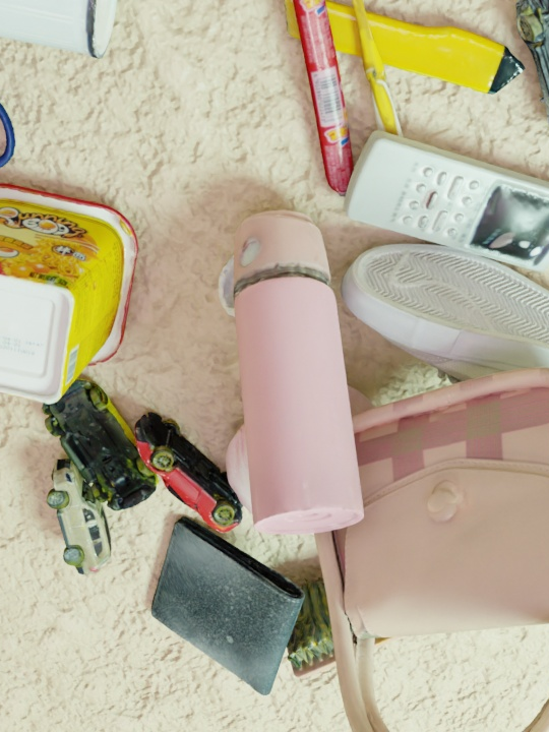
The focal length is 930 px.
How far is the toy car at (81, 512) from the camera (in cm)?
70.1
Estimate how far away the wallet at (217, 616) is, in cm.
71.7
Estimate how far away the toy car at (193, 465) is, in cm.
68.1
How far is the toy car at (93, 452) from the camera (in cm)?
68.1
